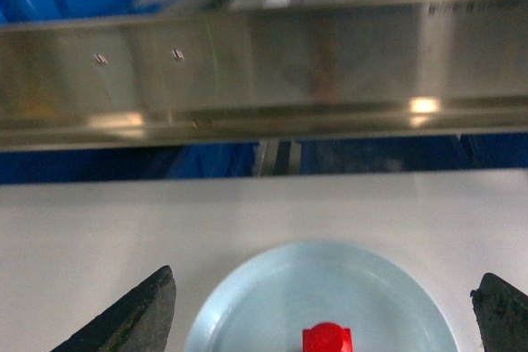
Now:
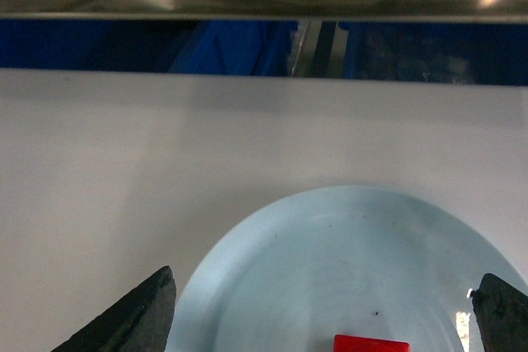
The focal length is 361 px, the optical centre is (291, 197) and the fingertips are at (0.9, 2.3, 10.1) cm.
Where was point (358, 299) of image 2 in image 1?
[319, 319]
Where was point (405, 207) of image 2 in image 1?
[345, 253]
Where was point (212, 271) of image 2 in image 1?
[212, 311]
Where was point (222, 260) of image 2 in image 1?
[219, 302]
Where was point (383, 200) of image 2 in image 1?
[330, 250]
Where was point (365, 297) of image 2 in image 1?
[323, 317]
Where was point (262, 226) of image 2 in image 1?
[247, 275]
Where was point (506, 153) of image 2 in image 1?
[408, 214]
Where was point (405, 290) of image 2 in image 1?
[350, 310]
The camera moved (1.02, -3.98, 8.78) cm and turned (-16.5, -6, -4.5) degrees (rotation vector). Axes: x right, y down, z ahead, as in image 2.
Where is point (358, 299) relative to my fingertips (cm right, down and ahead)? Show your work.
Same point in image 1: (319, 319)
Lens distortion: small
Corrected for the turn = (319, 319) rotated by (16.5, 6, 4.5) degrees = (350, 215)
Shift in y = 215 - 299 = -84 px
Pixels from centre = 215 - 197 = 18 px
Depth = (focal length * move down - pixels from centre * move ahead) / shift = (361 * (-3.98) - 18 * 8.78) / (-84) = (-1436.78 - 158.04) / (-84) = -1594.82 / (-84) = 19.0 cm
Right of the camera = (x - centre x) * depth / focal length = (358 - 291) * 19.0 / 361 = 3.5 cm
Down from the camera = (y - centre y) * depth / focal length = (299 - 197) * 19.0 / 361 = 5.4 cm
From the fingertips = (right, down, depth) - fingertips = (3.5, 5.4, 19.0) - (0.9, 2.3, 10.1) = (2.6, 3.1, 8.9) cm
Would closing now pinch that exact spot? no
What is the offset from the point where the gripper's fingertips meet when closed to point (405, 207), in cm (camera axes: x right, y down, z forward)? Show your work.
Same point in image 1: (345, 253)
Lens distortion: small
Corrected for the turn = (345, 253) rotated by (16.5, 6, 4.5) degrees = (384, 154)
Shift in y = 154 - 207 = -53 px
Pixels from centre = 154 - 197 = -43 px
Depth = (focal length * move down - pixels from centre * move ahead) / shift = (361 * (-3.98) - (-43) * 8.78) / (-53) = (-1436.78 - (-377.54)) / (-53) = -1059.24 / (-53) = 20.0 cm
Right of the camera = (x - centre x) * depth / focal length = (405 - 291) * 20.0 / 361 = 6.3 cm
Down from the camera = (y - centre y) * depth / focal length = (207 - 197) * 20.0 / 361 = 0.6 cm
From the fingertips = (right, down, depth) - fingertips = (6.3, 0.6, 20.0) - (0.9, 2.3, 10.1) = (5.4, -1.7, 9.9) cm
Would closing now pinch that exact spot? no
